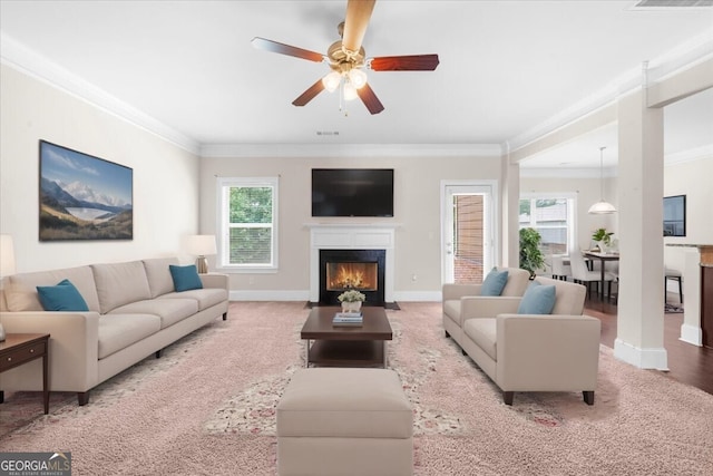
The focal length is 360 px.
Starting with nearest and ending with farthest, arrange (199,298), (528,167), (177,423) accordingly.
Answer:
(177,423)
(199,298)
(528,167)

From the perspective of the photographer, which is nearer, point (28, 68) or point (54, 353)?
point (54, 353)

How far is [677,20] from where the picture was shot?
2.63 meters

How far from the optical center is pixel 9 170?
299cm

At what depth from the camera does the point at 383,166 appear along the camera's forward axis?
638 cm

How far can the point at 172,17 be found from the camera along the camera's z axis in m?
2.62

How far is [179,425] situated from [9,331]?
145cm

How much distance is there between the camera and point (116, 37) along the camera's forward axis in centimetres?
288

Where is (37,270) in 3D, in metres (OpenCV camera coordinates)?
(-2.88, 0.29, 3.29)

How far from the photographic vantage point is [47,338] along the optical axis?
247 centimetres

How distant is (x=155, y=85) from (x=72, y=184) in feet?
4.27

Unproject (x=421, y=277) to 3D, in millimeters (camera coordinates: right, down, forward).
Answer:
(1142, 683, 6391)

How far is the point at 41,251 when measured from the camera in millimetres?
3328

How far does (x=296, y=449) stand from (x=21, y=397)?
2393 millimetres

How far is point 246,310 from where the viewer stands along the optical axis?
5.65m

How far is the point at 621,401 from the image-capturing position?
2643 mm

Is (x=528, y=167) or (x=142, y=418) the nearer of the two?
(x=142, y=418)

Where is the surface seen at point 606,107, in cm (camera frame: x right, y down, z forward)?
(264, -138, 386)

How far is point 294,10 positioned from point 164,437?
2892mm

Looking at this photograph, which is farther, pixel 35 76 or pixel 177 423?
pixel 35 76

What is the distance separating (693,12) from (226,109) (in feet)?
14.7

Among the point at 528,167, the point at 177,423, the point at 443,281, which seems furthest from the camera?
the point at 528,167

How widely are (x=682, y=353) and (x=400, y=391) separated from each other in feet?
11.9
